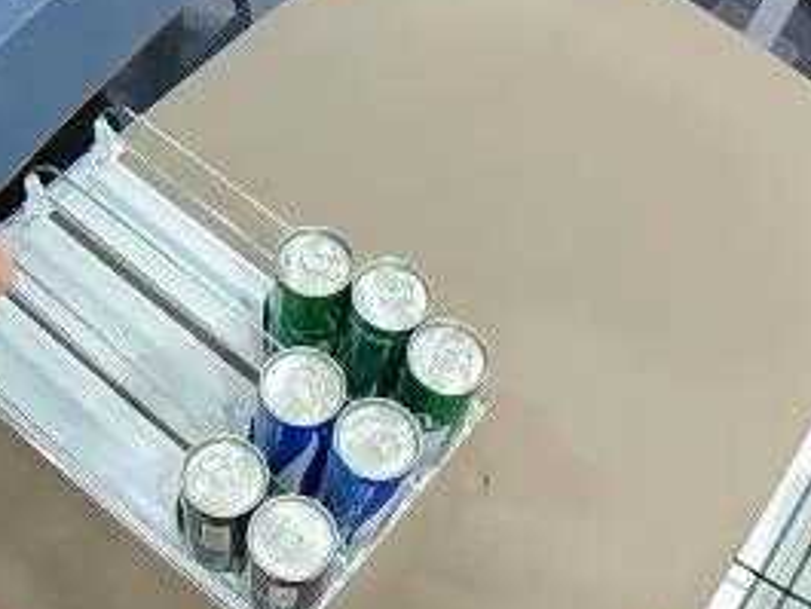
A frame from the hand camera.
**Question:** the blue-white can located at column 304, row 390 how wide
(Unit: inches) Leave out the unit.
**Answer:** 1.8

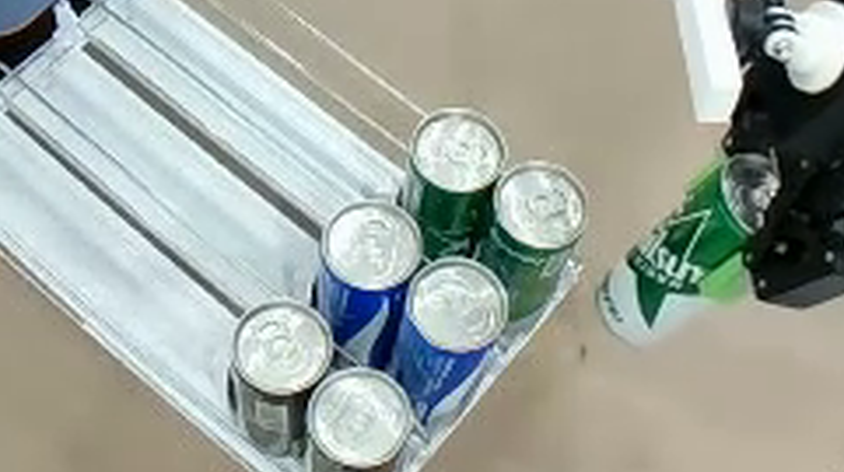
**Question:** the green can located at column 530, row 239 how wide
(Unit: inches) Leave out the unit.
**Answer:** 1.8

